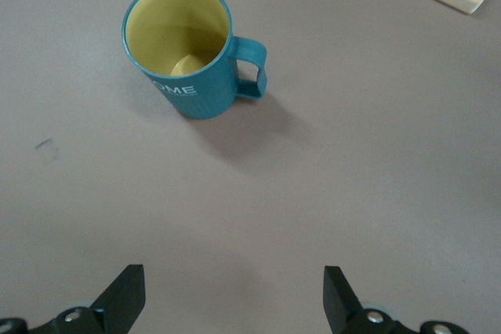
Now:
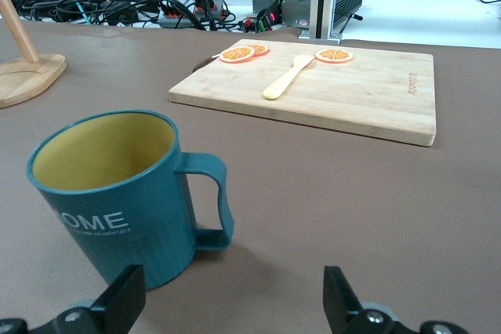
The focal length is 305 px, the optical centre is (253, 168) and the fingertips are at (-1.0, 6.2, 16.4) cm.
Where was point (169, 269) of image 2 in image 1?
[218, 108]
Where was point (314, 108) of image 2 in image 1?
out of view
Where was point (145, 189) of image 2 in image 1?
[208, 74]
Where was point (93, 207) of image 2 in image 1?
[175, 83]
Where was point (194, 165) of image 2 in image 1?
[243, 52]
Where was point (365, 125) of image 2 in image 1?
out of view
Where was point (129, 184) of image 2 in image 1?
[198, 74]
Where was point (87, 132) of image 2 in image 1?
out of view
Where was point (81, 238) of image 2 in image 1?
[165, 93]
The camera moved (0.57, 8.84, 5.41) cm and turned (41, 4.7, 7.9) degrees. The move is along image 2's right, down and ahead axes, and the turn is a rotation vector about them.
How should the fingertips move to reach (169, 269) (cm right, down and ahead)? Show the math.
Match in image 1: (218, 108)
Lens distortion: small
Without the rotation = (218, 108) rotated by (-41, -4.7, -7.9) degrees = (193, 352)
Disparity in y = 352 - 269 = 83 px
Pixels from centre = 352 - 168 = 184 px
Depth = (focal length * move down - pixels from centre * move ahead) / disparity = (305 * 8.84 - 184 * 5.41) / 83 = (2696.2 - 995.44) / 83 = 1700.76 / 83 = 20.5 cm
Right of the camera = (x - centre x) * depth / focal length = (169 - 253) * 20.5 / 305 = -5.6 cm
Down from the camera = (y - centre y) * depth / focal length = (269 - 168) * 20.5 / 305 = 6.8 cm
Offset = (right, down, depth) - fingertips = (-5.6, 6.8, 20.5) - (-1.0, 6.2, 16.4) = (-4.6, 0.6, 4.1) cm
Between the fingers? no
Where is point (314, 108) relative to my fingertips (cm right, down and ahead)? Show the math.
Match in image 1: out of view, so can't triangulate
Estimated depth ~ 35.6 cm
Right of the camera = (x - centre x) * depth / focal length = (314 - 253) * 35.6 / 305 = 7.1 cm
Down from the camera = (y - centre y) * depth / focal length = (108 - 168) * 35.6 / 305 = -7.0 cm
Offset = (right, down, depth) - fingertips = (7.1, -7.0, 35.6) - (-1.0, 6.2, 16.4) = (8.1, -13.2, 19.2) cm
Between the fingers? no
